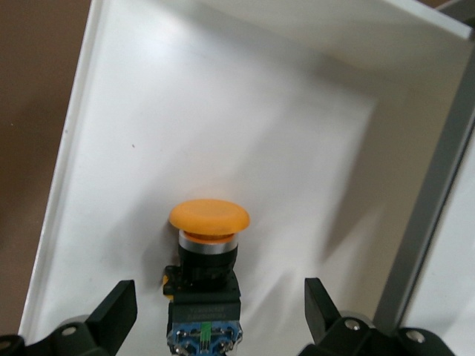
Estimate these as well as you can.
Input: Horizontal and vertical move so the jaws point at the button seen at [208, 278]?
Output: Left: 0.2 centimetres, up: 2.3 centimetres
Input: What's the depth to the button seen at [208, 278]?
Output: 12.1 centimetres
